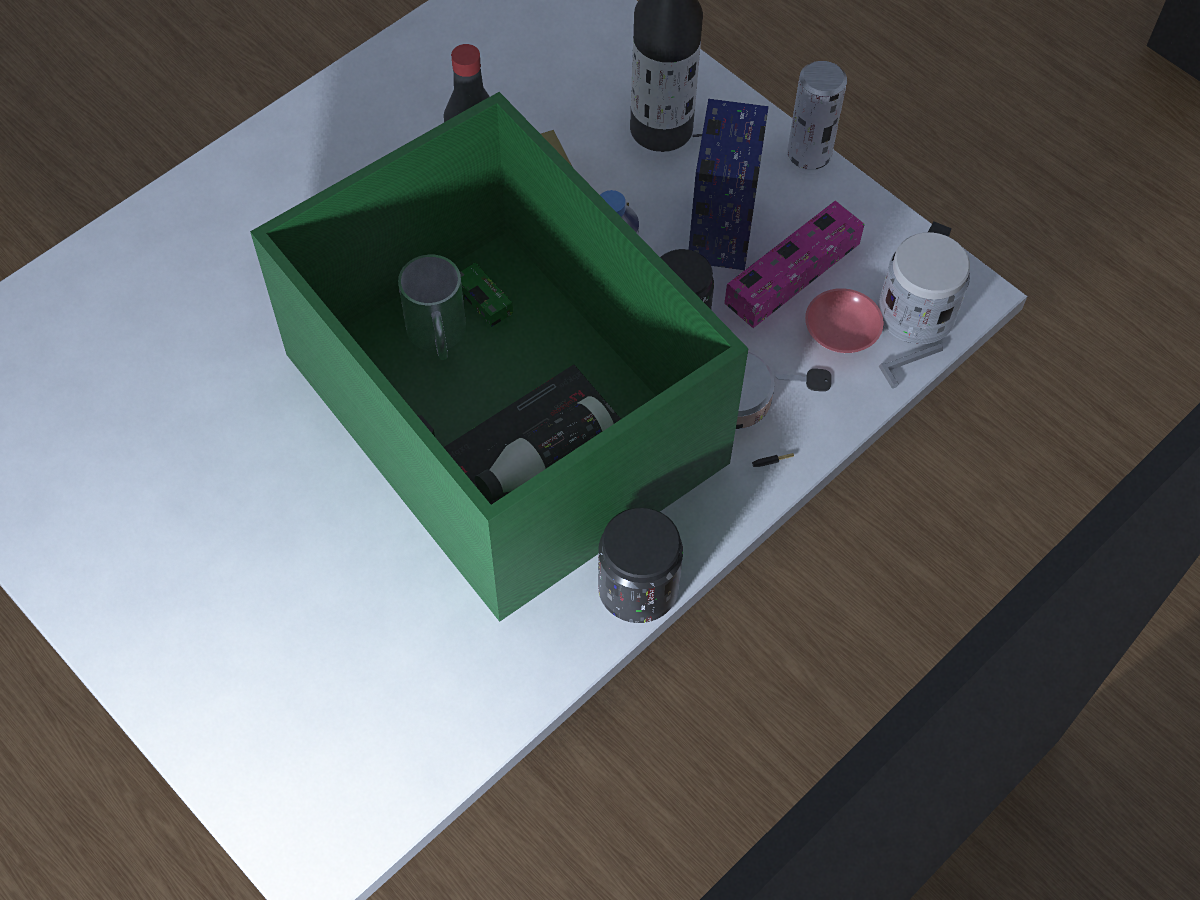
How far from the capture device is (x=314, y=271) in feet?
5.44

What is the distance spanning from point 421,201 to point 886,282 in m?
0.51

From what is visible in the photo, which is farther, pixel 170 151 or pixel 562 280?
pixel 170 151

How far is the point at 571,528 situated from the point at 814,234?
48.6 centimetres

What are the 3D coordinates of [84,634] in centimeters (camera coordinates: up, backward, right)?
(-18.3, -158.8, -51.2)

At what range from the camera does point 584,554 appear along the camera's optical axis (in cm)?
161.3

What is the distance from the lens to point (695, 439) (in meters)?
1.58

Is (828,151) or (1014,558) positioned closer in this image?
(828,151)

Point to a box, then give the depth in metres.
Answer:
(793, 264), 1.773 metres

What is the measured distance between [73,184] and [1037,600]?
2.41 m

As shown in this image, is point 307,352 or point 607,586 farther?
point 307,352

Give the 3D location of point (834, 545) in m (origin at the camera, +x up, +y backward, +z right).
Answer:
(-0.156, -2.606, 0.382)

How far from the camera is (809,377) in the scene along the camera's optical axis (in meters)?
1.74

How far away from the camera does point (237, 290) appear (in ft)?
5.89

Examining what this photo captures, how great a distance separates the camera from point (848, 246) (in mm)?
1814

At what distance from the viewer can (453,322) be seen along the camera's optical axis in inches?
67.81

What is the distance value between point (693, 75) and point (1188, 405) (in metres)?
1.34

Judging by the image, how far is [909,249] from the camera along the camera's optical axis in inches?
67.29
